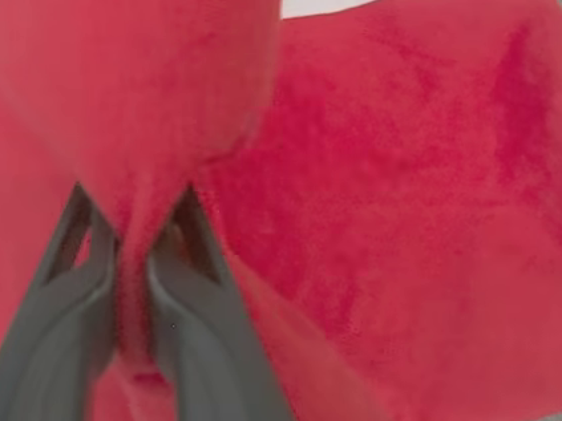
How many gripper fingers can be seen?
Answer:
Two
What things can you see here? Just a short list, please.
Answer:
Red fabric, grey gripper fingers, a pale background
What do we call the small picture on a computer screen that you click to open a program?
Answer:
An icon
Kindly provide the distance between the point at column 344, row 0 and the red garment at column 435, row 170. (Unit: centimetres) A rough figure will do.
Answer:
7 cm.
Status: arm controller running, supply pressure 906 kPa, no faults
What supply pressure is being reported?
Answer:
The reported supply pressure is 906 kPa.
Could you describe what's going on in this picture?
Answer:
A gripper with two dark grey fingers is pinching a piece of soft red fabric. The cloth fills most of the view, with the part nearest the camera out of focus. A little of a pale background shows at the edges.
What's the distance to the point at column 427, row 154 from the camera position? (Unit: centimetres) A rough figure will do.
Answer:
21 cm.
